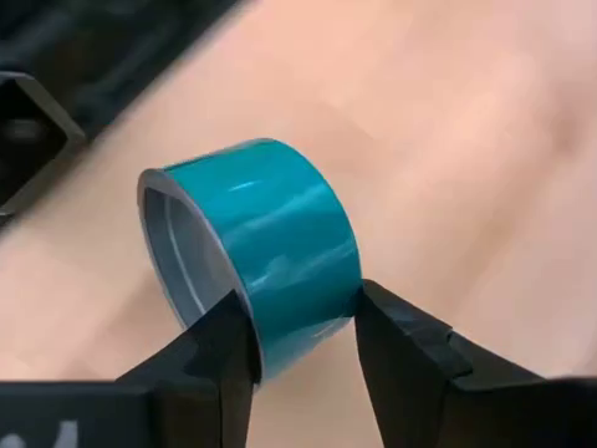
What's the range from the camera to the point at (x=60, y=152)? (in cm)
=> Approximately 14.4 cm.
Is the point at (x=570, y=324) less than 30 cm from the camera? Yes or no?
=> Yes.
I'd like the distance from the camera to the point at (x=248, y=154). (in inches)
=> Roughly 4.0 in from the viewpoint.
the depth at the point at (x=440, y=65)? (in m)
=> Around 0.181 m.
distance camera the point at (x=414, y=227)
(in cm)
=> It's about 16.0 cm away.
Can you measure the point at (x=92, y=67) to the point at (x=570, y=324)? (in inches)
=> Roughly 8.2 in in a straight line.
